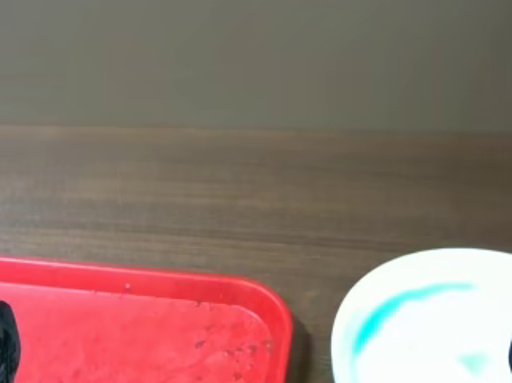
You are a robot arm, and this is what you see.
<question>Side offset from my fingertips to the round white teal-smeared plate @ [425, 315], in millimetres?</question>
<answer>105 mm to the right</answer>
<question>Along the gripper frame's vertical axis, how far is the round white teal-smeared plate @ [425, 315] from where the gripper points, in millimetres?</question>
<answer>175 mm down</answer>
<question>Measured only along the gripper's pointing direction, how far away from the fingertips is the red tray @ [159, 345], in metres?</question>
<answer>0.17 m</answer>
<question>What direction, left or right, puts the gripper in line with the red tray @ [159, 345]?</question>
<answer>Left</answer>
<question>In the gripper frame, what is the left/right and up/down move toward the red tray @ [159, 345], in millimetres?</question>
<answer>69 mm to the left, 188 mm down</answer>
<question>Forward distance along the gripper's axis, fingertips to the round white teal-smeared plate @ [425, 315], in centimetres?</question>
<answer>19 cm</answer>
